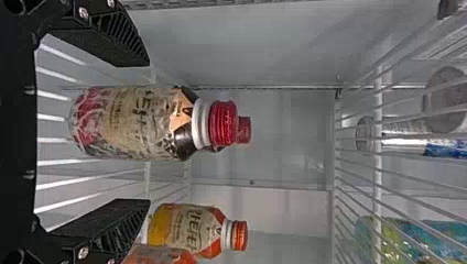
<question>Check whether the width of the red-capped bottle at <143, 123> is under 2 cm.</question>
<answer>No.</answer>
<question>How long is the red-capped bottle at <143, 123>, in cm? Roughly is fine.</question>
<answer>close to 13 cm</answer>
